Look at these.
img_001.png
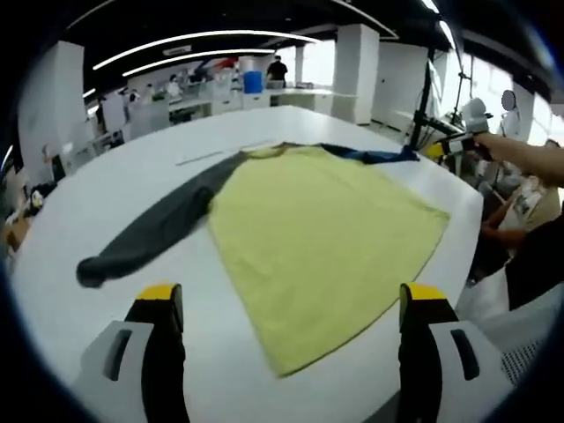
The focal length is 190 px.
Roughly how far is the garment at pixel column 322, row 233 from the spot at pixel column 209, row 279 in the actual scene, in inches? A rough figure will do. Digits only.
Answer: 6
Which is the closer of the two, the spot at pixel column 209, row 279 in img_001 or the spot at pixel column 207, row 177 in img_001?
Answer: spot at pixel column 209, row 279 in img_001
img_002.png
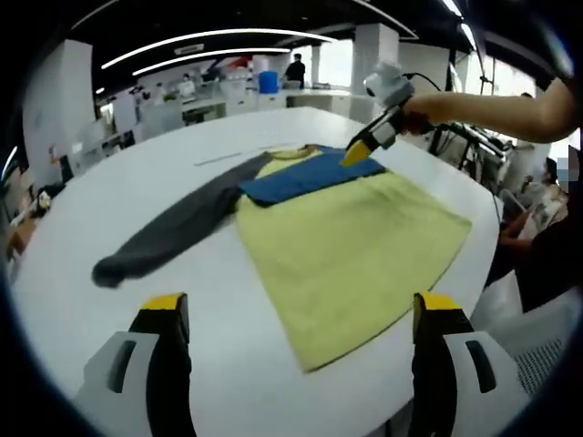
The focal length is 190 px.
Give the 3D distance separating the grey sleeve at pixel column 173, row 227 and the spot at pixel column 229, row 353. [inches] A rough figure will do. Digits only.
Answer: 8
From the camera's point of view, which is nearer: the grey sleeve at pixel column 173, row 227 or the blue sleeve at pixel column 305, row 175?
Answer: grey sleeve
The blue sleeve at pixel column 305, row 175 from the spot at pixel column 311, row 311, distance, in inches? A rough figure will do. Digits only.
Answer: 10
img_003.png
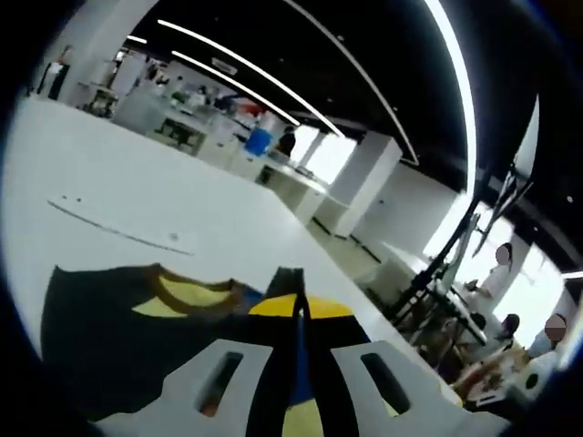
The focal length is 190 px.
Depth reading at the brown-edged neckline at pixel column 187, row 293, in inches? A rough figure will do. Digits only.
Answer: 8
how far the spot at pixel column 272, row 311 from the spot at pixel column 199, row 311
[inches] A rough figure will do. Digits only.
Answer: 6
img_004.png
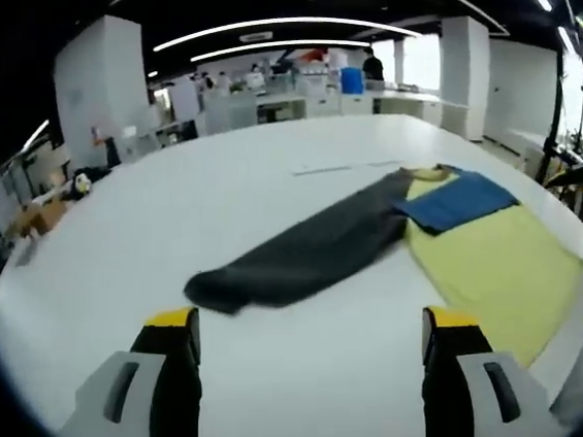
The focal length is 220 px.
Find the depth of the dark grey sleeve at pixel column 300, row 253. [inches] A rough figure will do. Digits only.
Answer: 10
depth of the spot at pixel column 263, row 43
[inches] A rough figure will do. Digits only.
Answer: 196
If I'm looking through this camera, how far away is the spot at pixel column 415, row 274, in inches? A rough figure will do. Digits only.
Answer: 9
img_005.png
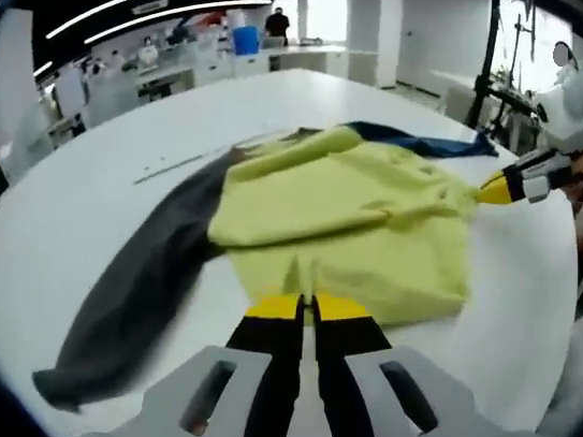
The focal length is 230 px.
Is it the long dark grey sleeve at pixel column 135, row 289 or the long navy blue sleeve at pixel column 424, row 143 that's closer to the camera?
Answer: long dark grey sleeve
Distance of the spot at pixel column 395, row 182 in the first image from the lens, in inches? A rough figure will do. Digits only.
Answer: 14
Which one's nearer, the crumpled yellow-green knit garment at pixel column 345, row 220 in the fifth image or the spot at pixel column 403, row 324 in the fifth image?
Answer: spot at pixel column 403, row 324 in the fifth image
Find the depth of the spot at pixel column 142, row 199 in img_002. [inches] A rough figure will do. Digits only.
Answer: 12
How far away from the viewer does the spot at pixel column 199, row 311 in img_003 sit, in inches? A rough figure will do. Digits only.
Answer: 7
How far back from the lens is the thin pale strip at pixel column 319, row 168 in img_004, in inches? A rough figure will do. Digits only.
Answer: 19
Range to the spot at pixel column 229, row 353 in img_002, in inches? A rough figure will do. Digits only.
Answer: 5
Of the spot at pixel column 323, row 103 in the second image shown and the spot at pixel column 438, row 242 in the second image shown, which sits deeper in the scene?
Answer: spot at pixel column 323, row 103 in the second image shown
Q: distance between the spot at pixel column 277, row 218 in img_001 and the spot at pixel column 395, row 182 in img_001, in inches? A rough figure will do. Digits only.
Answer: 11
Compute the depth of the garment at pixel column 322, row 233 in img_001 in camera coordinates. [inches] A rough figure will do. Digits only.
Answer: 10
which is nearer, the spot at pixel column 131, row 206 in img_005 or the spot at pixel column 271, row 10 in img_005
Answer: spot at pixel column 131, row 206 in img_005
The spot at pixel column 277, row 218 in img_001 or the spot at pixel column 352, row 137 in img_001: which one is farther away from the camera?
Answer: spot at pixel column 352, row 137 in img_001
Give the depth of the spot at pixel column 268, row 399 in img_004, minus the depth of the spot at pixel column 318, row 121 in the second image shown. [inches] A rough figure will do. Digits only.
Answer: -25
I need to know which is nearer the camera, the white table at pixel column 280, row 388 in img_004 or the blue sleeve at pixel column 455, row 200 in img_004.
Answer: white table
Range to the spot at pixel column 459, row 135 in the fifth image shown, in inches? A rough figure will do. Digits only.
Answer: 16
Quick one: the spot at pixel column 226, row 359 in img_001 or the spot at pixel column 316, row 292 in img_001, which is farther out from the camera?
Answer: spot at pixel column 316, row 292 in img_001
